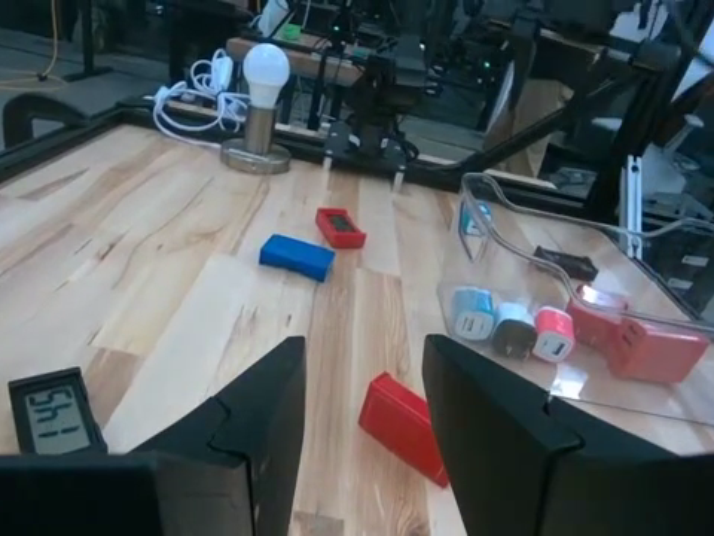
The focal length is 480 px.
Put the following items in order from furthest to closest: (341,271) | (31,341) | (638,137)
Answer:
(638,137)
(341,271)
(31,341)

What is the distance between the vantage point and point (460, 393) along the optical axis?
0.283 feet

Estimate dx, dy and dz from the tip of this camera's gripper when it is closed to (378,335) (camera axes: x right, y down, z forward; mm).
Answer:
(13, 33, 270)

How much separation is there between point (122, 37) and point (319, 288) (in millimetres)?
5447

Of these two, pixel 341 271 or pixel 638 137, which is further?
pixel 638 137

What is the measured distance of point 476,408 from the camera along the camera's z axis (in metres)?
0.079

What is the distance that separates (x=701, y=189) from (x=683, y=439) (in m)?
4.442

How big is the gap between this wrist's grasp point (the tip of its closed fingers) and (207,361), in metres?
0.228

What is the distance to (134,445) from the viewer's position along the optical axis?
0.796 feet

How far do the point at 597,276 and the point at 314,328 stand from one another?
376 millimetres

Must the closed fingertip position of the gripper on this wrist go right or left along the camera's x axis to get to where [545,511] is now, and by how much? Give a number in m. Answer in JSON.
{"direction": "right", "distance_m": 0.020}

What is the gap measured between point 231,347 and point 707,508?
1.024 feet

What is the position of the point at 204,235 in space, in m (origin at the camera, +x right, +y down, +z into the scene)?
(-0.147, -0.031, 0.455)

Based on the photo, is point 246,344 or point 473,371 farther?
point 246,344

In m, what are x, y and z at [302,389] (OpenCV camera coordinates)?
(-0.010, 0.023, 0.090)

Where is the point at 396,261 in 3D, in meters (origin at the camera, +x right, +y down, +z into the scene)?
(0.040, -0.007, 0.501)

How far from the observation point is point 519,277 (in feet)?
1.134

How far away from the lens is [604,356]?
0.376 m

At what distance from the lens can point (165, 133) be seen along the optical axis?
693mm

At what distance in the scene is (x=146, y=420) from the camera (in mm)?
258

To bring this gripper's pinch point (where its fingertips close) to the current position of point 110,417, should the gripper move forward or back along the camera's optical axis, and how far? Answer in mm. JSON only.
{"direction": "forward", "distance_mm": 144}

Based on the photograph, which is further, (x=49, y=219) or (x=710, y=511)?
(x=49, y=219)

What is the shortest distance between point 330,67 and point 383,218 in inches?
62.09

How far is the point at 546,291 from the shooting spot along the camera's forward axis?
346 millimetres

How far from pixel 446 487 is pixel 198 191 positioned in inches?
16.41

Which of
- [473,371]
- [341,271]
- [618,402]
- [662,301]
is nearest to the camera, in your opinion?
[473,371]

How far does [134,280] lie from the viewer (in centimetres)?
36.9
